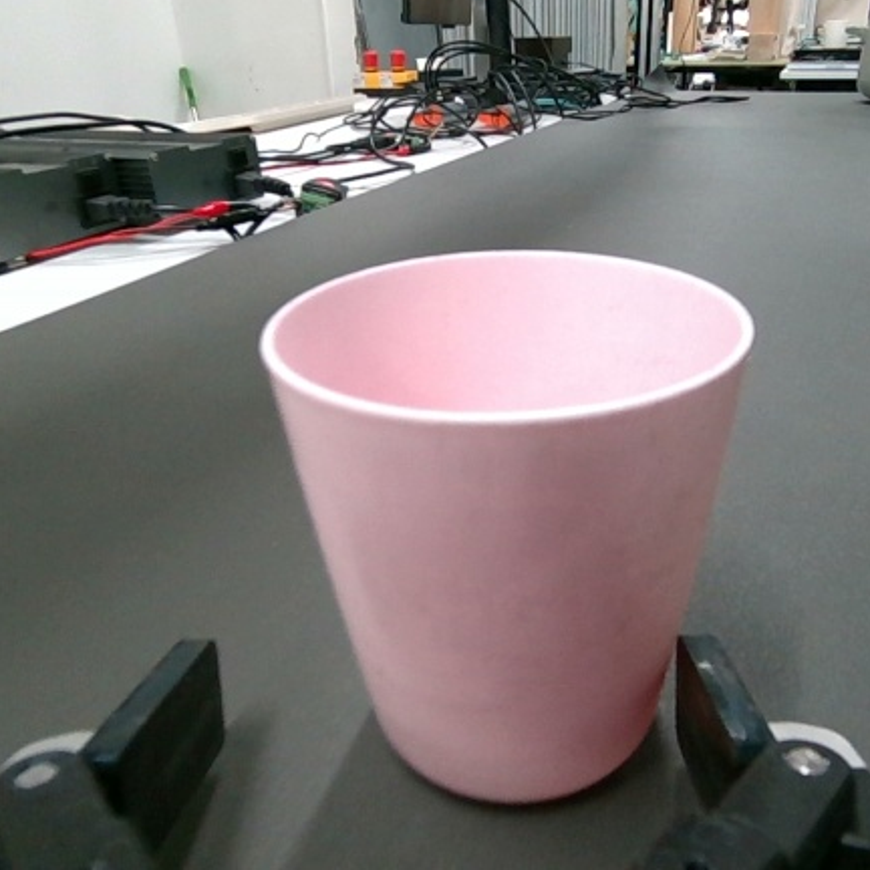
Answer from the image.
> How far must I translate sideways so my jaws align with the cup? Reply in plain English.
Seen from the wrist camera, the cup is offset from the fingertips by 0.011 metres to the right.
> What's the gripper-frame vertical offset between the gripper's line and the cup? Reply in plain English.
According to the wrist camera, the cup sits relative to the claw's center line at 0.054 metres up.
> How far back from the lens is the cup? Reply in plain English.
The distance between the camera and the cup comes out to 0.098 metres.
